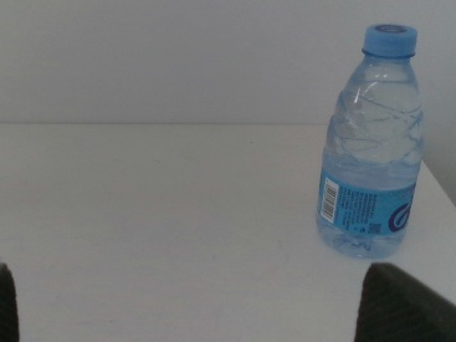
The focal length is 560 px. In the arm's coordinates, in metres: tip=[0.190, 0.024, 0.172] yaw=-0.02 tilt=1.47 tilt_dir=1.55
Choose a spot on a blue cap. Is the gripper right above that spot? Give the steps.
Blue cap: at (390, 39)
Where the gripper would land: below the picture
Offset right in the picture ~ 0.137 m
Offset up in the picture ~ 0.255 m
Picture right, in the arm's axes = (cos(yaw), sin(yaw)) = (cos(-0.02), sin(-0.02)) = (1.000, -0.020)
Picture up, in the arm's axes = (-sin(yaw), cos(yaw)) = (0.020, 1.000)
Move = offset right * picture right + offset up * picture up = 0.137 * (1.000, -0.020) + 0.255 * (0.020, 1.000) = (0.142, 0.252) m
New position = tip + move = (0.190, 0.024) + (0.142, 0.252) = (0.332, 0.276) m
Length of the move = sqrt(0.142**2 + 0.252**2) = 0.289 m
Lined up (within 0.02 m)? 0.289 >= 0.02, so no
